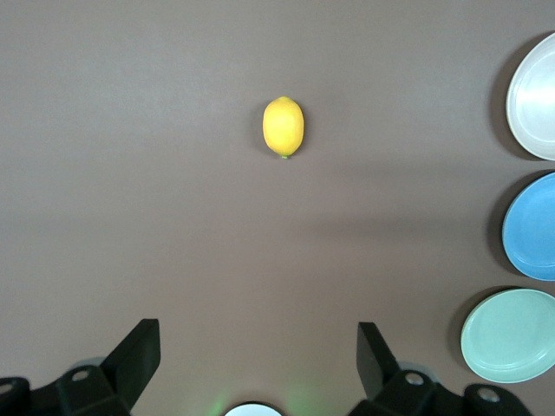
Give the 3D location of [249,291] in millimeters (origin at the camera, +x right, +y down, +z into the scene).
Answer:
(-57, 147, 620)

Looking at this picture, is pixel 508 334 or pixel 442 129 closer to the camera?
pixel 442 129

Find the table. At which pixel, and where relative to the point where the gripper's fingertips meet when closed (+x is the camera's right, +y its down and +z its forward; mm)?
(257, 335), offset (-34, 176, 479)

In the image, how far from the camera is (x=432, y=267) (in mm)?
608

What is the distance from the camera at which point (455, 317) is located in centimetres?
63.3

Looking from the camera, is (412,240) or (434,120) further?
(412,240)

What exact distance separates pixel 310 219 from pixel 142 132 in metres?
0.315

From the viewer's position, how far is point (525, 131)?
0.534 metres

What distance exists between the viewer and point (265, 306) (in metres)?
0.628

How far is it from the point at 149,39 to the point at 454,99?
19.29 inches

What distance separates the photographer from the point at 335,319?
63.4 centimetres

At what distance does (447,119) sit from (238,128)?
0.339 meters

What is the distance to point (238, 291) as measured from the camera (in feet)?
2.035

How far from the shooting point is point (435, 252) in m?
0.600

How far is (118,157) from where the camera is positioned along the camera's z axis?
0.560 metres

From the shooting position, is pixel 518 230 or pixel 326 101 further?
pixel 518 230

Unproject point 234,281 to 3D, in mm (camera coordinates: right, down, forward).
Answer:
(-83, 127, 615)

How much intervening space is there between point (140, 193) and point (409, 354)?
58.6cm
